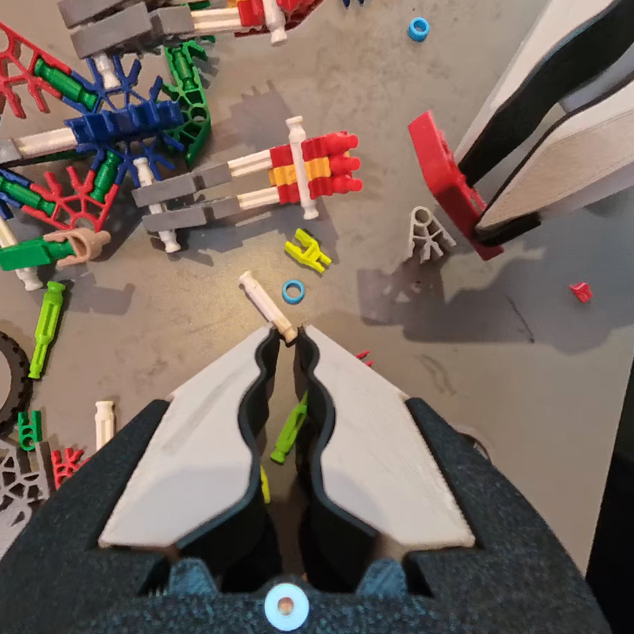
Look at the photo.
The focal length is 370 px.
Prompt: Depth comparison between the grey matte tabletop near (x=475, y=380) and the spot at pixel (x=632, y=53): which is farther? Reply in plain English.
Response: The grey matte tabletop near (x=475, y=380), it's more distant.

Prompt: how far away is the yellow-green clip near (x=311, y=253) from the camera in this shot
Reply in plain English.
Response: Maybe 16.2 cm.

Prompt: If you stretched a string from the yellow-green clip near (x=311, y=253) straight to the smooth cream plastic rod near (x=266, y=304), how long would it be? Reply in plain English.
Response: That's roughly 2.9 cm.

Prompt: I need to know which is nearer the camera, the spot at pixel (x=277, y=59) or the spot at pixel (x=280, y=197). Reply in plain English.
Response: Pretty sure it's the spot at pixel (x=280, y=197).

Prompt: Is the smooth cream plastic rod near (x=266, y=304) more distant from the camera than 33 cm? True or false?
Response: false

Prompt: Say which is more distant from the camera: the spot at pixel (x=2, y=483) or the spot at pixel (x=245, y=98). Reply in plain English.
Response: The spot at pixel (x=245, y=98) lies farther out.

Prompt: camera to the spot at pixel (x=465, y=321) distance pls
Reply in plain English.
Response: Its depth is about 17.1 cm.

